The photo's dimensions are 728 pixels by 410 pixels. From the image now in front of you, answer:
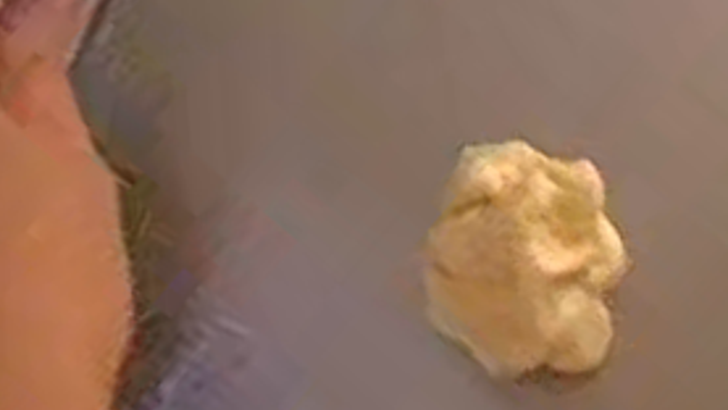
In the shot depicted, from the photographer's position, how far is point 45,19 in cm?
40.0

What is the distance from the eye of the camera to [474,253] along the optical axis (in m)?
0.41

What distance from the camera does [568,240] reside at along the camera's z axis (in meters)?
0.41

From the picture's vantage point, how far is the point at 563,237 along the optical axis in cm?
40.5

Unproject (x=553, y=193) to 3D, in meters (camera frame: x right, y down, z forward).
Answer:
(0.044, -0.003, 0.402)

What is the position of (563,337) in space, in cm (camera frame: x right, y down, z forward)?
(4.6, 3.1, 40.5)

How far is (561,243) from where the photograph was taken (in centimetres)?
40.4

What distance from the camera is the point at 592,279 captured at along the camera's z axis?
1.335 ft

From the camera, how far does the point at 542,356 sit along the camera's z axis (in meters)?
0.41

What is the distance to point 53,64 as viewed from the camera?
39.4cm

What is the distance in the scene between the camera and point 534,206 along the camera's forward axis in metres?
0.40

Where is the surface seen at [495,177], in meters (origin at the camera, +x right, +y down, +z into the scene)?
(0.031, -0.006, 0.407)
